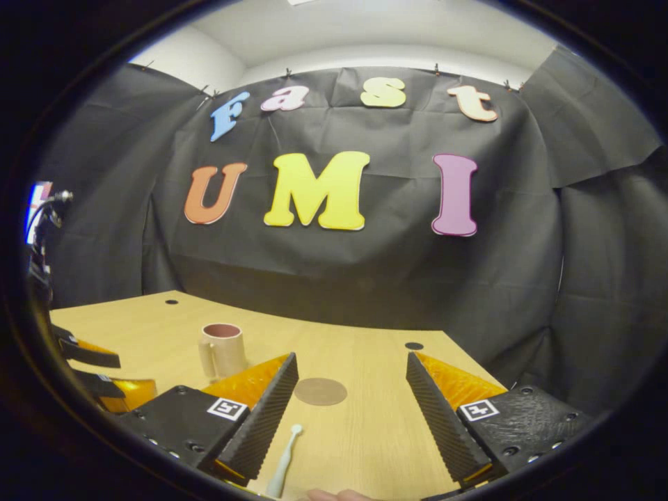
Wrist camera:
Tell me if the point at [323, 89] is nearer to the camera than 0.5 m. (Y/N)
N
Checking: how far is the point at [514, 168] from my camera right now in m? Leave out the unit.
0.529
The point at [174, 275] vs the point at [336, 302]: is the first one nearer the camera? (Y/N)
N
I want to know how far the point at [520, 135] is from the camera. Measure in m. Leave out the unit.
0.505
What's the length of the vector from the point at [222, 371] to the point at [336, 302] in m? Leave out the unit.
0.462
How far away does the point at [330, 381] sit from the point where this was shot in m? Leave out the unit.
0.350
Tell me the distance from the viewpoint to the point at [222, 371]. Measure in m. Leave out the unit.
0.304
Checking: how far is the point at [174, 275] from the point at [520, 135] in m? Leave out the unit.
1.662
